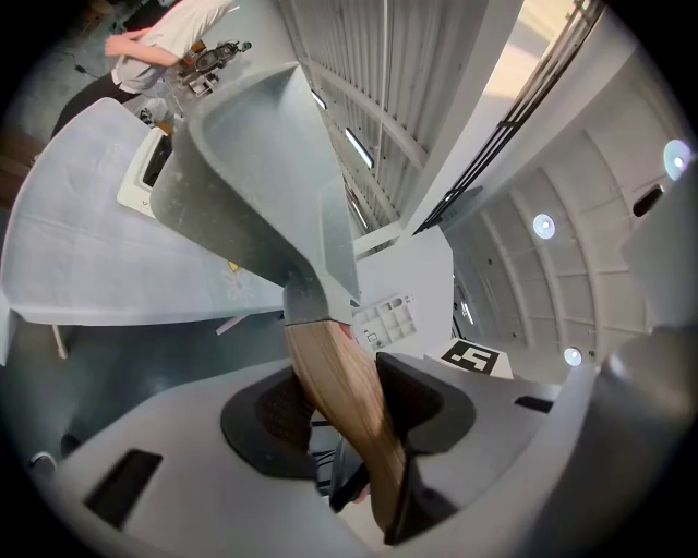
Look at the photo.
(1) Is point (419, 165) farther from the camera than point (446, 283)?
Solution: no
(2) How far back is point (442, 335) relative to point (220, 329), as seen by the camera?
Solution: 2.55 m
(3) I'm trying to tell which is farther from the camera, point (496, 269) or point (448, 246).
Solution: point (496, 269)
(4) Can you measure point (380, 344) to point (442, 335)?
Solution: 1.61 m
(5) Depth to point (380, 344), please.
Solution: 3.63 m
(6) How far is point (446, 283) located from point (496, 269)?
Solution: 3.04 m
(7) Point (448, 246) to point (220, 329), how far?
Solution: 4.75 m
